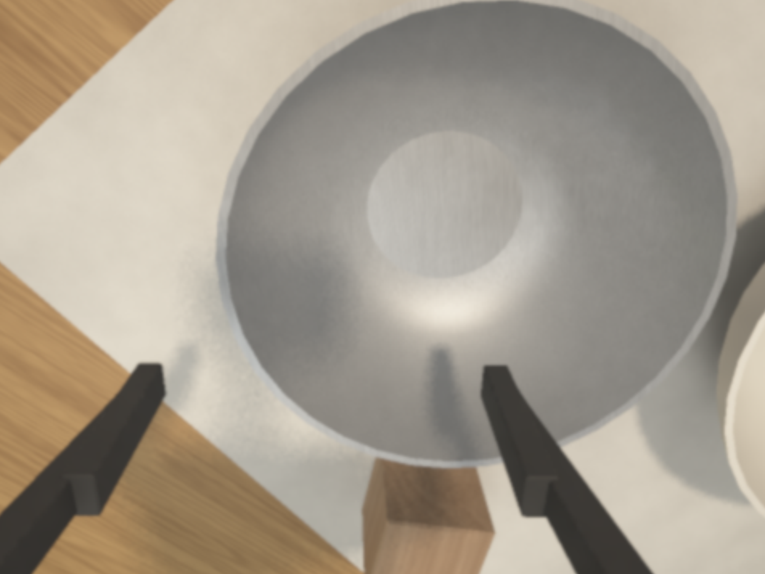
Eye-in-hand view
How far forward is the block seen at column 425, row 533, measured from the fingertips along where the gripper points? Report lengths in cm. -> 2.8 cm more.
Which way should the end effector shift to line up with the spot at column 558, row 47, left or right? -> For the spot at column 558, row 47, it's right.
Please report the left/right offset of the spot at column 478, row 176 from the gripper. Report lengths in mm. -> About 59 mm right, I think.
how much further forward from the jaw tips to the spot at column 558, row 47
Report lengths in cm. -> The spot at column 558, row 47: 3.4 cm.
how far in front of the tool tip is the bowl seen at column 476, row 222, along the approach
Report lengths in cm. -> 6.8 cm more.
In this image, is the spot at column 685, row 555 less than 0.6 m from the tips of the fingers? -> yes
